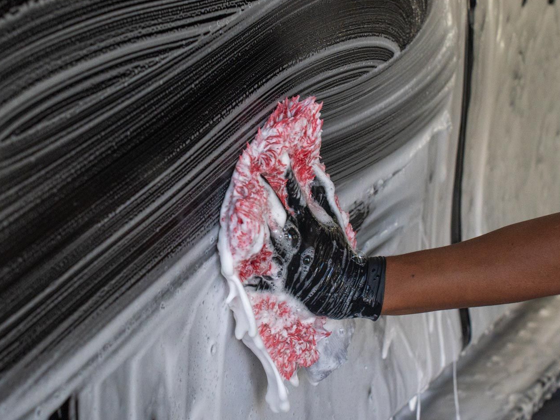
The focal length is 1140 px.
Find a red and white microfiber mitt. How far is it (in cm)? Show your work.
Location: (253, 248)
Opposite edges: (271, 406), (281, 102)
Apparent span = √((281 - 271)² + (406 - 102)²) = 304 px
Real span ≈ 26.3 cm
Distance from the camera = focal length · real span / apparent span = 1140 · 26.3 / 304 = 98.6 cm
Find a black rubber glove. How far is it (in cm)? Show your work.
Location: (323, 256)
Opposite edges: (264, 181), (372, 319)
Apparent span = √((372 - 264)² + (319 - 181)²) = 175 px
Real span ≈ 15.7 cm
Distance from the camera = focal length · real span / apparent span = 1140 · 15.7 / 175 = 102.3 cm
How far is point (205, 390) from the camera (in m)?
0.969
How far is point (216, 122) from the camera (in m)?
0.941
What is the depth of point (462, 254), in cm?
104.9
